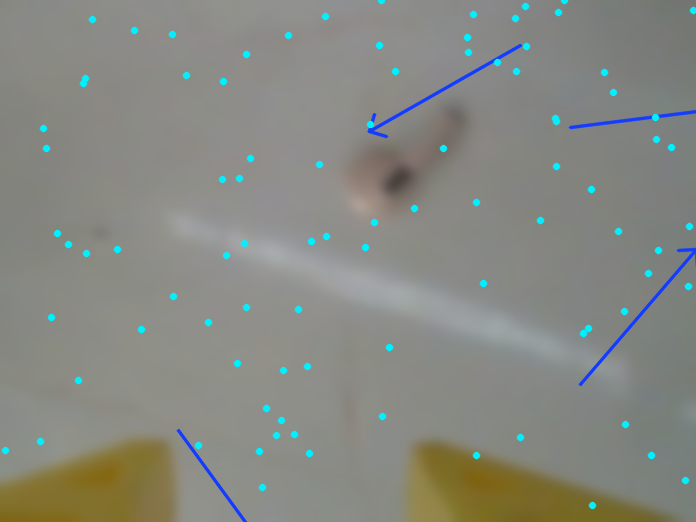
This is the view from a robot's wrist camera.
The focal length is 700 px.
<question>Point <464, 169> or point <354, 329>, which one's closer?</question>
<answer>point <464, 169></answer>
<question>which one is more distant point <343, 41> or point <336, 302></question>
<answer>point <336, 302></answer>
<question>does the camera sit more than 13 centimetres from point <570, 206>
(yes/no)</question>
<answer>yes</answer>
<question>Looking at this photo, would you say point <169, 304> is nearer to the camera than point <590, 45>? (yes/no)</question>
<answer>no</answer>
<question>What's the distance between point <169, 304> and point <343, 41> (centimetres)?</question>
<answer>approx. 10.0 centimetres</answer>
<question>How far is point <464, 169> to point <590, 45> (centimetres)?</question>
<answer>approx. 3.9 centimetres</answer>
